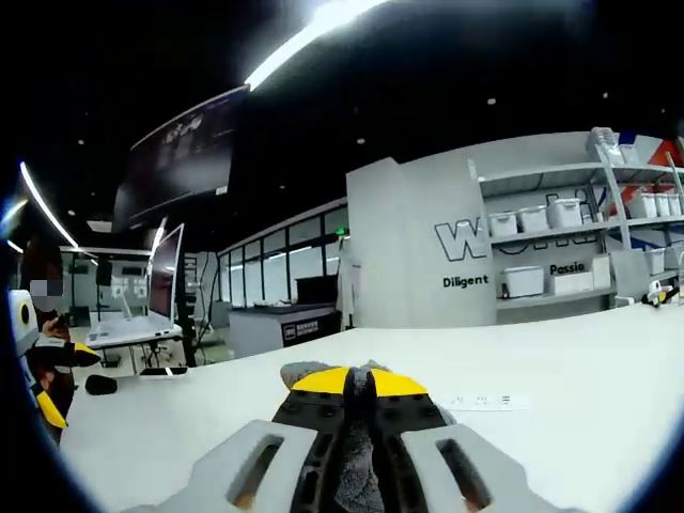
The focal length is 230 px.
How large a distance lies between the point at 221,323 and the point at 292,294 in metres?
2.27

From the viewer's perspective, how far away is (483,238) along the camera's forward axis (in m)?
2.23

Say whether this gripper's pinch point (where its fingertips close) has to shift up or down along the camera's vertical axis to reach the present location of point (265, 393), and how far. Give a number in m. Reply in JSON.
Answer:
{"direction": "down", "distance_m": 0.203}

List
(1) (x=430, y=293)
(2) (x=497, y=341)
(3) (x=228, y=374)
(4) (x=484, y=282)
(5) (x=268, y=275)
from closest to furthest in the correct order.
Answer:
1. (3) (x=228, y=374)
2. (2) (x=497, y=341)
3. (4) (x=484, y=282)
4. (1) (x=430, y=293)
5. (5) (x=268, y=275)

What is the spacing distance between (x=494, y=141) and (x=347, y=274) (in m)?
2.52

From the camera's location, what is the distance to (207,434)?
0.21 m

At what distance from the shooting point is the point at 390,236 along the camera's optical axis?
8.838 feet

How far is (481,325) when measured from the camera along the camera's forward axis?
2183mm

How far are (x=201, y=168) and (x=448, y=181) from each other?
8.744 feet

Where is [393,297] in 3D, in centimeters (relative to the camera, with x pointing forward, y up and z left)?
(263.5, -36.4, -44.7)

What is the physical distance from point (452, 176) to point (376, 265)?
4.807ft

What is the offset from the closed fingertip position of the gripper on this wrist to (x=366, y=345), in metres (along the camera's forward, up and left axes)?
(0.638, -0.223, -0.024)

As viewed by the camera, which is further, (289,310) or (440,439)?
(289,310)

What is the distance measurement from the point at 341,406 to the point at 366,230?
9.309 feet

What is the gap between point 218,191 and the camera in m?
0.41

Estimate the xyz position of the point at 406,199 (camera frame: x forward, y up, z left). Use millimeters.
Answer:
(2734, 857, -642)

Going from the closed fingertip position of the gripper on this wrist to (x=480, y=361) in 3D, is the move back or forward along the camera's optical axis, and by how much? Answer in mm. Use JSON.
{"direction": "forward", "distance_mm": 325}

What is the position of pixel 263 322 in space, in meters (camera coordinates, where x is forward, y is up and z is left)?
(2.215, -0.588, 0.983)

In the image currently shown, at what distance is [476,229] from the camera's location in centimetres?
228.5

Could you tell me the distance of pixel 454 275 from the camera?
2.40m

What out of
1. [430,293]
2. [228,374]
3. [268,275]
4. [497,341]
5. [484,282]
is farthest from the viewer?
[268,275]

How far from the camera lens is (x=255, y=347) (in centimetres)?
233.3

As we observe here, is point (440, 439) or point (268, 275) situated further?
point (268, 275)

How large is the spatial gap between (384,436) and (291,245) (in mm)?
4826

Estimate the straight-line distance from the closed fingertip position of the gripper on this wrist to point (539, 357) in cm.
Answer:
50.2

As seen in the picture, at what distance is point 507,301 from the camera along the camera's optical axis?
1.63m
